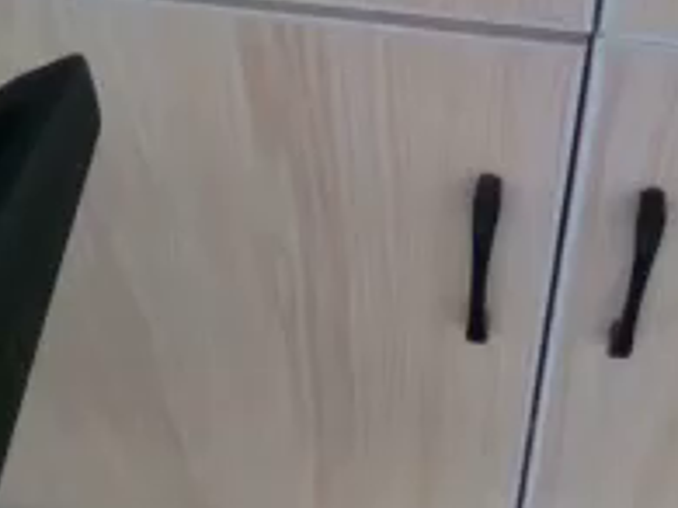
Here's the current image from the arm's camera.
How long would a straight line from the spot at pixel 345,304 to the spot at pixel 252,33 be (centimetres)? No need to be exact.

21 centimetres

Depth difference? the spot at pixel 297,391 vs. the spot at pixel 676,50. [centimetres] No need to be exact.

32 centimetres

ok so the spot at pixel 429,102 and the spot at pixel 217,179, which one is further away from the camera in this shot

the spot at pixel 217,179

